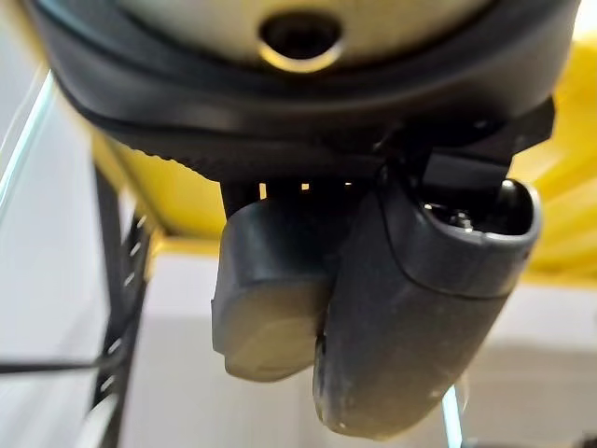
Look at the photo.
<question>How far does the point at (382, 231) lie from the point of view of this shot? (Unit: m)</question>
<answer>0.061 m</answer>
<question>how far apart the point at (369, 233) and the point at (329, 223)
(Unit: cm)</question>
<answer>1.9 cm</answer>
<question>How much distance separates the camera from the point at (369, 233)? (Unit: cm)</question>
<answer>6.5 cm</answer>
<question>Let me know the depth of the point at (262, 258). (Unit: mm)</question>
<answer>78 mm</answer>
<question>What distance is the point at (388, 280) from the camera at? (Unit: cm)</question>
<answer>6.1 cm</answer>
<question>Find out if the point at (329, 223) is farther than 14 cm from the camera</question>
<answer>no</answer>
